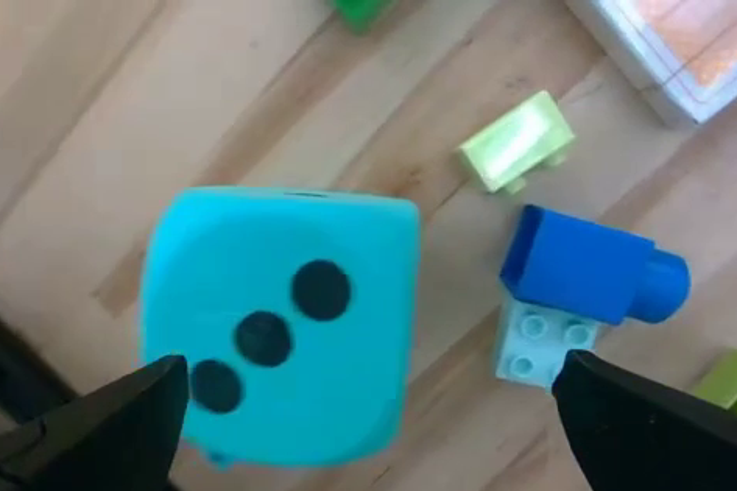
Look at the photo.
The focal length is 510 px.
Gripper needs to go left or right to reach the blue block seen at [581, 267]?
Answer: right
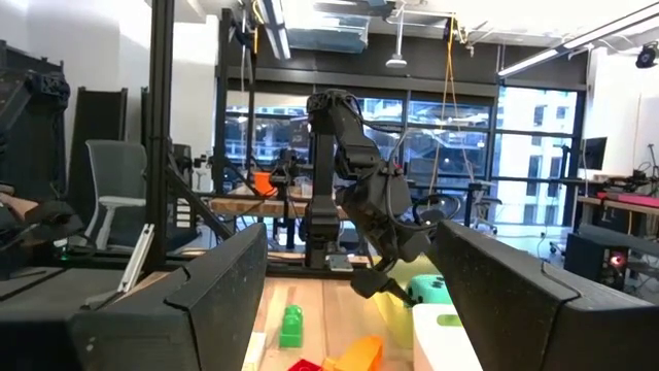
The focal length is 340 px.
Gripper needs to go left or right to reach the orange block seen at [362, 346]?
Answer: right
